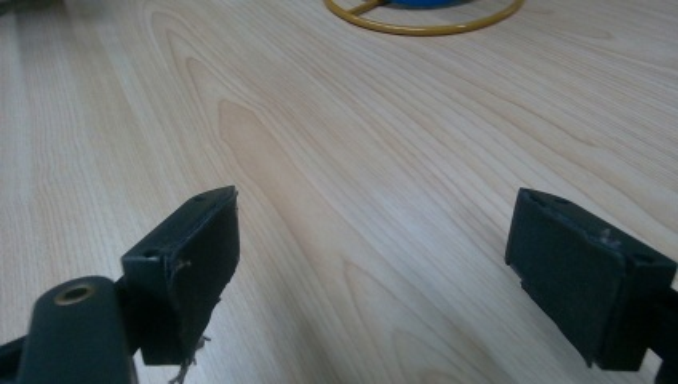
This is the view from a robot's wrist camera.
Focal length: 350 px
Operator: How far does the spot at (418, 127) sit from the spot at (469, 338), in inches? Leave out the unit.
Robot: 4.1
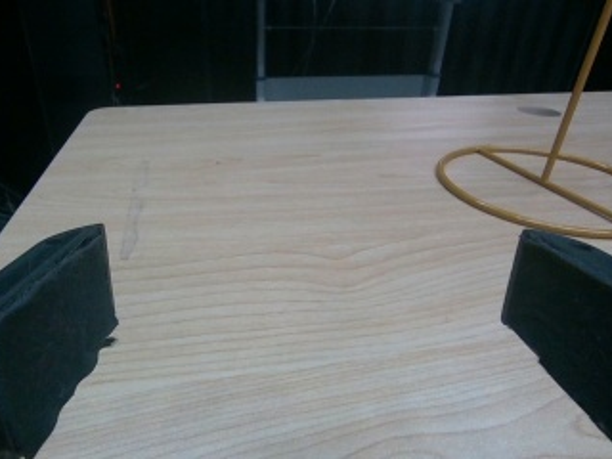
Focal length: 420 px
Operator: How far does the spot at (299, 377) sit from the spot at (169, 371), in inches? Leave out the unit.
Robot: 2.1
